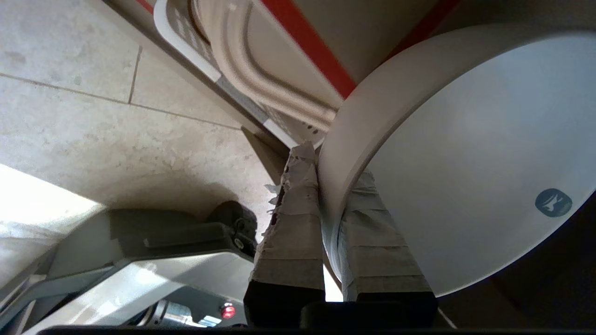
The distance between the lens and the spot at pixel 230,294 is 569 millimeters.
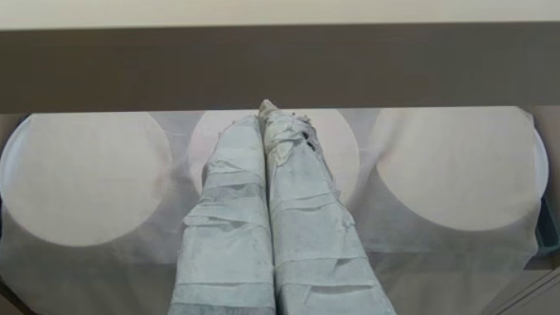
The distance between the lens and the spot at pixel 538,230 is 779 millimeters.
